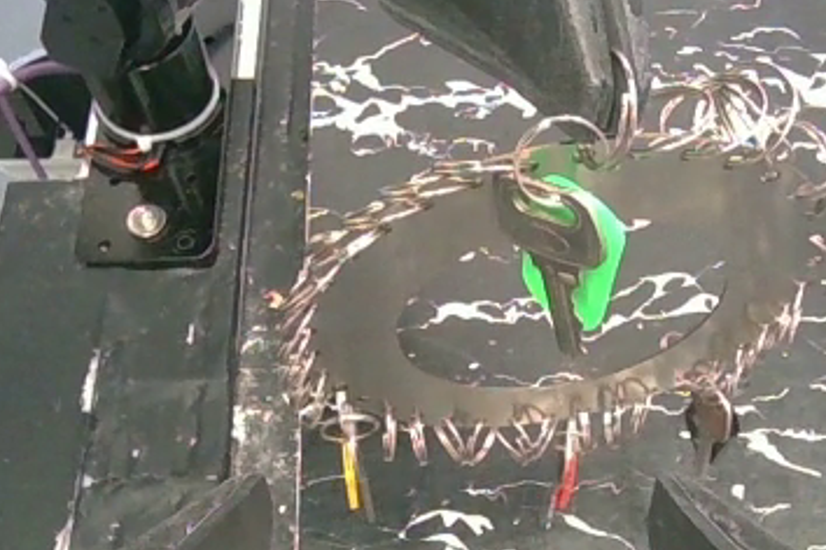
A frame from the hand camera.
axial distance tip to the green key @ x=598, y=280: 2 inches
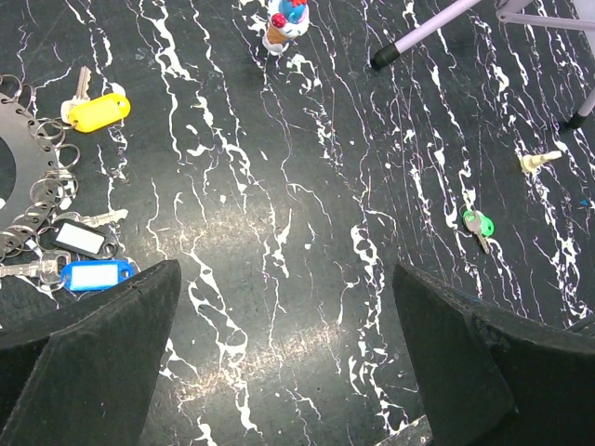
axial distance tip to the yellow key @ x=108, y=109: 7 inches
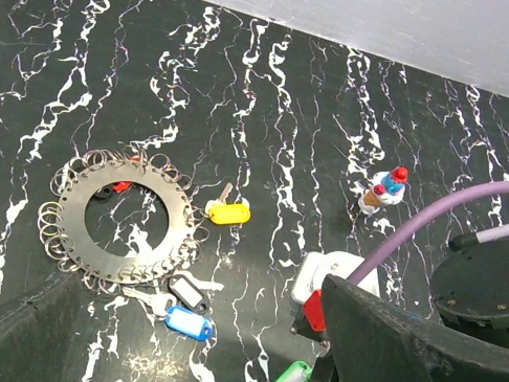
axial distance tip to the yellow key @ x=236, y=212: 9 inches
